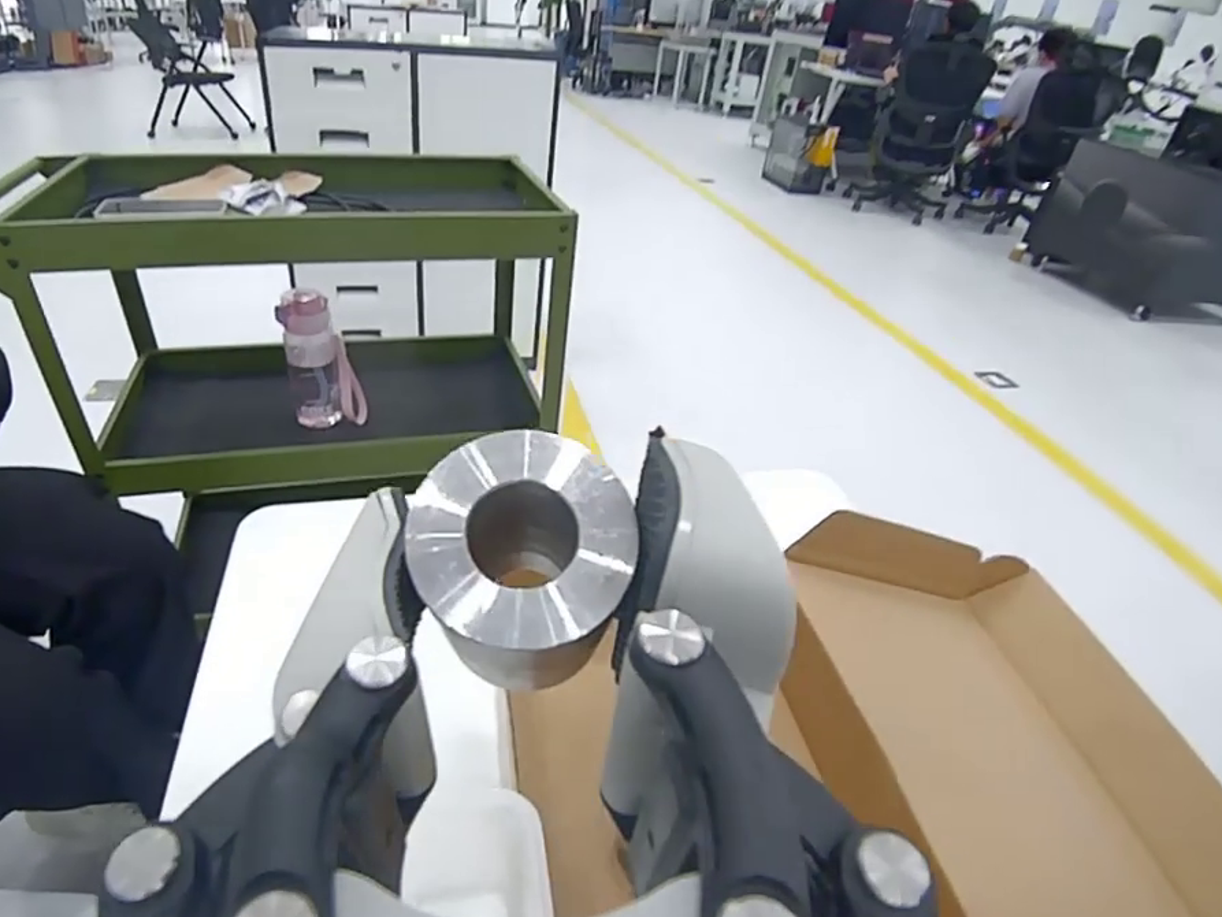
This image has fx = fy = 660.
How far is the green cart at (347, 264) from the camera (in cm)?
91.7
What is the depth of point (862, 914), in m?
0.064
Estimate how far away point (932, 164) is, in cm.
359.1
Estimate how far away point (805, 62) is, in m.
3.882
